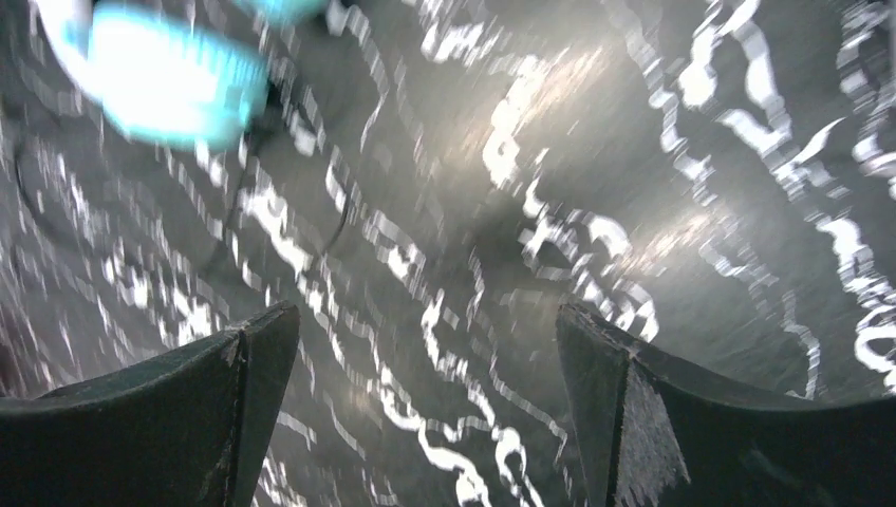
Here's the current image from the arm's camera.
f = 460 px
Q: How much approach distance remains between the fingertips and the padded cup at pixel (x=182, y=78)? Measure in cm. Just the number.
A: 12.8
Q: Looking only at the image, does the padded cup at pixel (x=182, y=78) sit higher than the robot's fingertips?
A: yes
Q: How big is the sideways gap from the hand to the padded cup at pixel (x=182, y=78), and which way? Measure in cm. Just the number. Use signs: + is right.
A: -12.0
